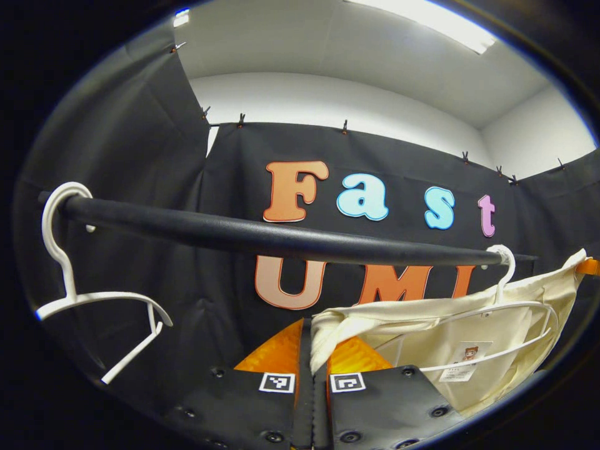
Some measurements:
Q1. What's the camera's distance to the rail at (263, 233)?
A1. Around 0.099 metres.

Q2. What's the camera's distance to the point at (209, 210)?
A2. Around 0.893 metres.

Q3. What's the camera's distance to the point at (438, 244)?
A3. Around 0.800 metres.

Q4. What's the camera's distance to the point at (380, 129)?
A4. Around 1.096 metres.

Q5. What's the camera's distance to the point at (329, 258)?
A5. Around 0.111 metres.

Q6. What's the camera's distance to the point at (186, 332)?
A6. Around 0.658 metres.

